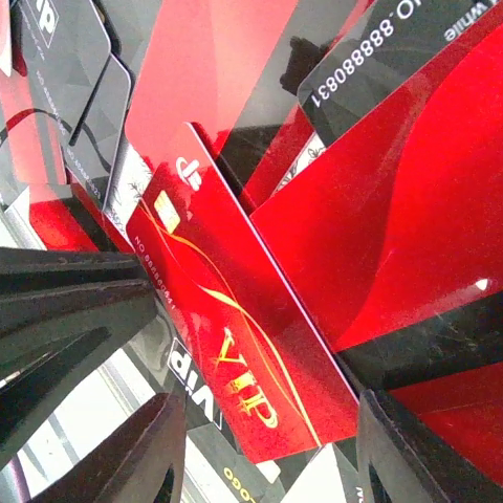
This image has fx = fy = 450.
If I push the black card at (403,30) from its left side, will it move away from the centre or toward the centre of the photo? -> away from the centre
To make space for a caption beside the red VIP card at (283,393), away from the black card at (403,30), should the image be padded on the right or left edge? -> left
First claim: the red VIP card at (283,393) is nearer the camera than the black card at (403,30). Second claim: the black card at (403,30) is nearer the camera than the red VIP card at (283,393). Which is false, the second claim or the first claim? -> the first claim
